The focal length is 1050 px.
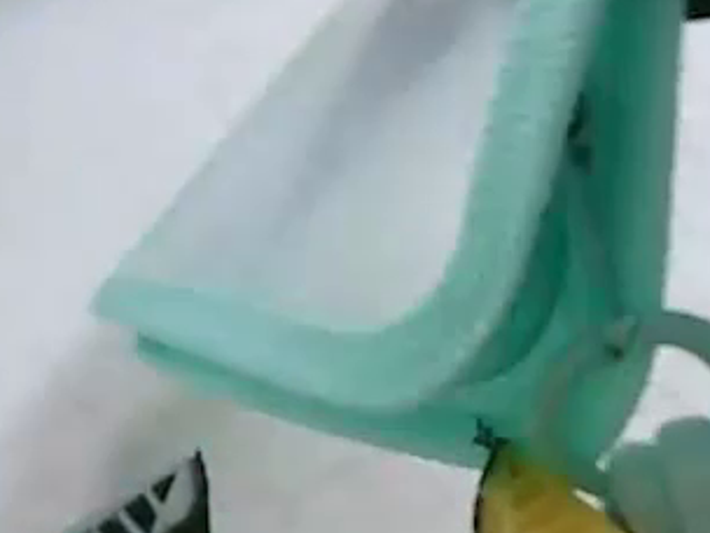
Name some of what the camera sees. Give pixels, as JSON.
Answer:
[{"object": "pouch", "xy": [456, 218]}]

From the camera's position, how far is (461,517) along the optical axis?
28.2 cm

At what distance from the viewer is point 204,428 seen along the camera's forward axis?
0.30 meters

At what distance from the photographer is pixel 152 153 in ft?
1.29

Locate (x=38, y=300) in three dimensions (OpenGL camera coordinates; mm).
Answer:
(-106, -11, -347)

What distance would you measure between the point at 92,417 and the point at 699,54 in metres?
0.26

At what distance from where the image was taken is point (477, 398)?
136 mm

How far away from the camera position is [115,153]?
15.51 inches

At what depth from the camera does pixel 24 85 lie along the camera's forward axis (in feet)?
1.40

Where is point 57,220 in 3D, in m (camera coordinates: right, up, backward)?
(-0.107, 0.016, -0.372)

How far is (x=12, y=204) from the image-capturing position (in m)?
0.38

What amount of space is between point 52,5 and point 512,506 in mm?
399

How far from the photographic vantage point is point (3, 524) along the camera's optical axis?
290 mm

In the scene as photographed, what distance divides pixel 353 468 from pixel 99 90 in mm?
207
